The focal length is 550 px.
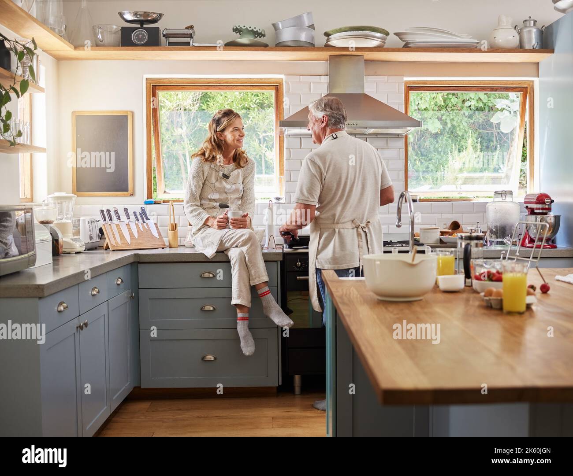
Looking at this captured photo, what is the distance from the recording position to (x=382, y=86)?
4.15m

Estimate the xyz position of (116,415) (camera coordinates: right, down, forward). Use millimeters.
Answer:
(-981, 1023, 3188)

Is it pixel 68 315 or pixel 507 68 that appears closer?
pixel 68 315

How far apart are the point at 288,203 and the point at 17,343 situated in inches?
94.5

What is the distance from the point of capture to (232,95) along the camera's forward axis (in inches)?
166

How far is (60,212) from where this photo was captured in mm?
3539

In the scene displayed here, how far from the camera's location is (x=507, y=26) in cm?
406

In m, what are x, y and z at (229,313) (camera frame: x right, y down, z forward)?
(-0.35, 0.47, 3.41)

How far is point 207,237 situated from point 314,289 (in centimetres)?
79

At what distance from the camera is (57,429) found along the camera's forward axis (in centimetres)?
224

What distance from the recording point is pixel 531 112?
4316 mm

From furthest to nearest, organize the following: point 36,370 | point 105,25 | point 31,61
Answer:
point 105,25 → point 31,61 → point 36,370

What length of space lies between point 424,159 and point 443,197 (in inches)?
13.1

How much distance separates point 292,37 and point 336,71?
393 millimetres

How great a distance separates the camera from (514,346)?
1130 mm

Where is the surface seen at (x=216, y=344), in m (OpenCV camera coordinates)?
(-0.43, 0.66, 3.41)

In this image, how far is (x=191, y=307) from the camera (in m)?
3.42

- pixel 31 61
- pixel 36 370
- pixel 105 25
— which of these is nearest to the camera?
pixel 36 370

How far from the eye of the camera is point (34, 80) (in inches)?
114

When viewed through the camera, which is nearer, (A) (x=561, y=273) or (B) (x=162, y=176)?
(A) (x=561, y=273)

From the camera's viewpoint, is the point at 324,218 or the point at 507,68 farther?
the point at 507,68

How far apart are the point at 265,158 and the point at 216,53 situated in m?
0.85

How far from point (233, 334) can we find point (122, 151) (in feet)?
5.47
